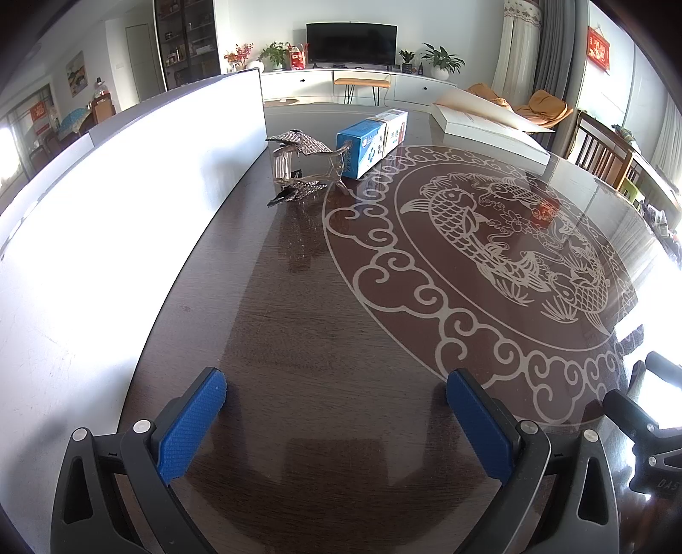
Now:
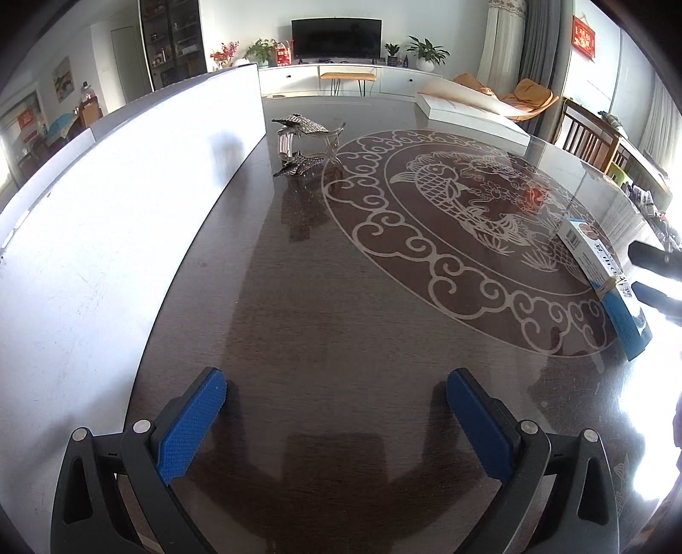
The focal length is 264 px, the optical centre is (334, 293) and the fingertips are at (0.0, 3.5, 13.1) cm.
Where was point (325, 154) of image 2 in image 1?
[328, 177]
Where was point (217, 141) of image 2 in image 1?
[208, 158]
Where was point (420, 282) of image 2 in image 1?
[427, 344]
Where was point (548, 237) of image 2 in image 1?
[570, 278]
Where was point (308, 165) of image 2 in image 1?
[308, 191]
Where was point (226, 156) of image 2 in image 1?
[220, 175]
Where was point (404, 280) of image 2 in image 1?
[409, 343]
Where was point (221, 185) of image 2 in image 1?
[212, 207]
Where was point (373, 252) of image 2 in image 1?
[376, 306]
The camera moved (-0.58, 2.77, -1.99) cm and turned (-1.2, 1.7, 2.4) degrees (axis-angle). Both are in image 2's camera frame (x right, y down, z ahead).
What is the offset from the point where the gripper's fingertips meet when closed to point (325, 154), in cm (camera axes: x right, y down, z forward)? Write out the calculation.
Match in image 1: (328, 177)
Lens distortion: too large to triangulate
Estimated depth ≈ 20.2 cm
Right of the camera ≈ -0.8 cm
Down from the camera ≈ -11.8 cm
From the fingertips = (right, down, depth) − fingertips = (-0.8, -11.8, 20.2) − (0.0, 3.5, 13.1) = (-0.8, -15.3, 7.1) cm
If I closed now, would that point be between the fingertips? no
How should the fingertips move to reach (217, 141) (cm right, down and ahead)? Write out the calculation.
Match in image 1: (208, 158)
Lens distortion: large, but it mostly cancels out here
With the camera's turn undone = (208, 158) rotated by (1.2, -1.7, -2.4) degrees = (191, 155)
Shift in x = 191 − 217 = -26 px
Pixels from centre = 191 − 334 = -143 px
Depth = (focal length × move right − pixels from centre × move ahead) / shift = (264 × (-0.58) − (-143) × (-1.99)) / (-26) = (-153.12 − 284.57) / (-26) = -437.69 / (-26) = 16.8 cm
Right of the camera ≈ -9.3 cm
Down from the camera ≈ -12.1 cm
From the fingertips = (right, down, depth) − fingertips = (-9.3, -12.1, 16.8) − (0.0, 3.5, 13.1) = (-9.3, -15.6, 3.7) cm
If I closed now, would that point be between the fingertips? no
